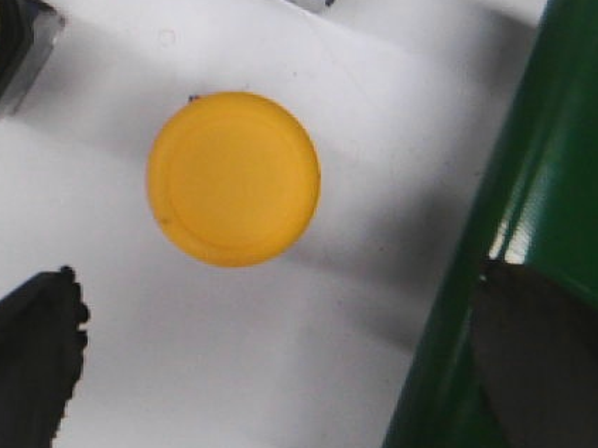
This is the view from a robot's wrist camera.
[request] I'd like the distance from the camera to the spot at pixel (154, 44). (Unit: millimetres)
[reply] About 216 millimetres
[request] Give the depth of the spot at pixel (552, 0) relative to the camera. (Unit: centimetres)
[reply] About 17.3 centimetres
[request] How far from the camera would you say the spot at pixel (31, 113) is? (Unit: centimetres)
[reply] About 21.4 centimetres
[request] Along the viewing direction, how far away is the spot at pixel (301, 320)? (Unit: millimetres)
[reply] About 234 millimetres
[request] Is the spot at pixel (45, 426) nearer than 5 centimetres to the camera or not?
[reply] No
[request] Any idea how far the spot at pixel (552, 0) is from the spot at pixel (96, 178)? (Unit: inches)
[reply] About 5.6 inches
